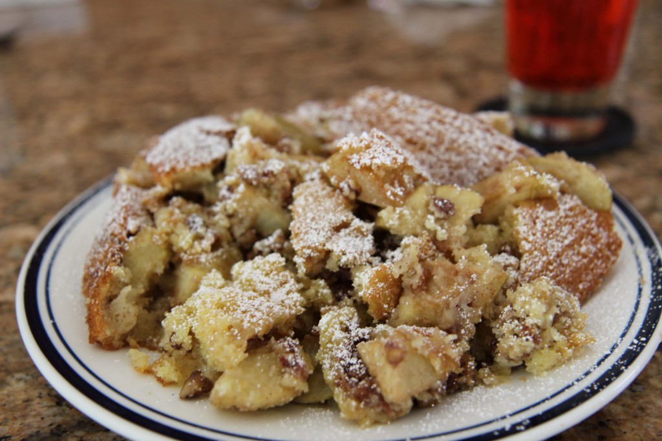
Tell me the distance from the viewpoint to the dark coaster near x=588, y=147. Answer in centimetres. 46.7
How long is it, the dark coaster near x=588, y=147 (centimetres)? 8.5
I need the length of the crumbled cake piece near x=349, y=258. Answer in centimetres. 18.0
distance from camera to the crumbled cake piece near x=349, y=258 (centimetres)? 29.2
